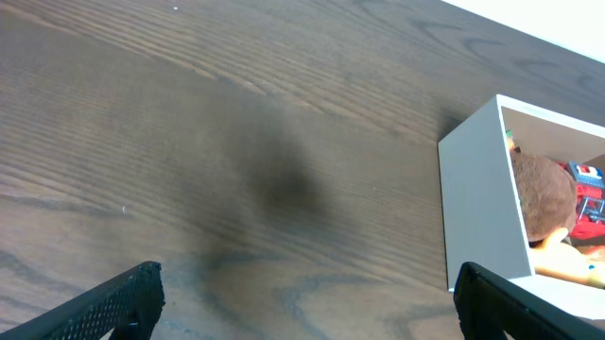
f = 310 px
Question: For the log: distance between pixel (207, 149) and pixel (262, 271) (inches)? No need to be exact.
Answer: 5

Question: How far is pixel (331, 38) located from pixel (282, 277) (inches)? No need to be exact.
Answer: 13

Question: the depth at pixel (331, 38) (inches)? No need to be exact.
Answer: 17

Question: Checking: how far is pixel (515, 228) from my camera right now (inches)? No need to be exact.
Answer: 10

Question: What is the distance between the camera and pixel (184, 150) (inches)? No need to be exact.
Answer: 12

